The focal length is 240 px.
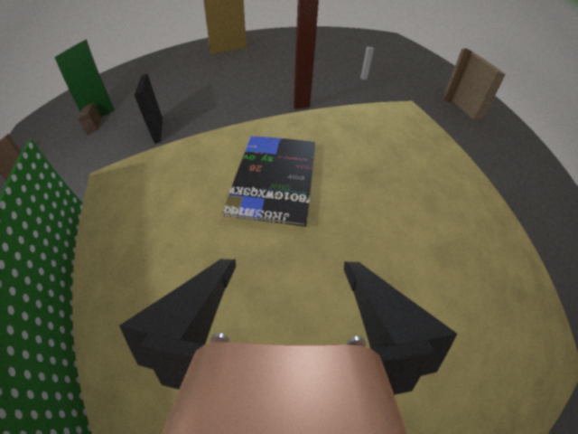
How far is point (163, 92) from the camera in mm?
2108

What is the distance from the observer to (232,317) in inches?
11.49

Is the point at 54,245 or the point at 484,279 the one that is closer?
the point at 484,279

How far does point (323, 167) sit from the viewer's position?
441mm

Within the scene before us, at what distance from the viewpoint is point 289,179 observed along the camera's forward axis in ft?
1.345

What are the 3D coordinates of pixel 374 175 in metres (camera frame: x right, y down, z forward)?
(0.162, -0.078, 0.434)

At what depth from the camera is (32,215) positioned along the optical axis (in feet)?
0.936

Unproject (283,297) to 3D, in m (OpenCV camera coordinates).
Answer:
(-0.008, 0.108, 0.309)

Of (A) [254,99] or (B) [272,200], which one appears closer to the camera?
(B) [272,200]

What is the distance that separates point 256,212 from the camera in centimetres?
37.1

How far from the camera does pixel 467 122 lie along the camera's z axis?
199.5 cm

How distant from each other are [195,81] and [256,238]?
257.1 cm

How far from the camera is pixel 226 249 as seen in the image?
1.137ft

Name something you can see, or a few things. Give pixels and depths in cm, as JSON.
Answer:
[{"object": "book", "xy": [273, 182], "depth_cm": 40.6}]

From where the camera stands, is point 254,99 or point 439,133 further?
point 254,99

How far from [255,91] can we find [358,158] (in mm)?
1938

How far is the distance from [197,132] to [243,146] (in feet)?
4.738

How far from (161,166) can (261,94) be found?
1853 millimetres
